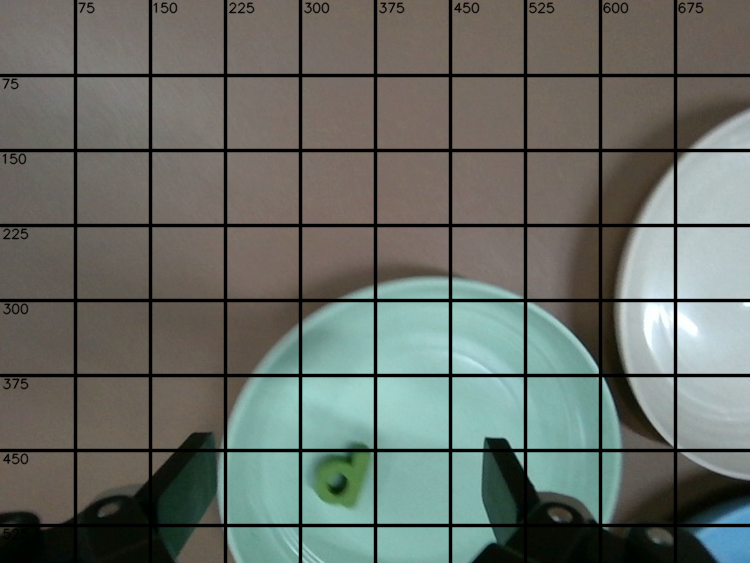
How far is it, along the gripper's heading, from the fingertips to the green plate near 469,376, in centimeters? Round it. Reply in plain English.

About 7 cm along the axis.

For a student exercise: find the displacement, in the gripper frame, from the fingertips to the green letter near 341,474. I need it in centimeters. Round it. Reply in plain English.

1 cm left, 4 cm down and 7 cm forward in the hand's frame.

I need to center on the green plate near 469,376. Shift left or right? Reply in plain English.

Right, as far as I can tell.

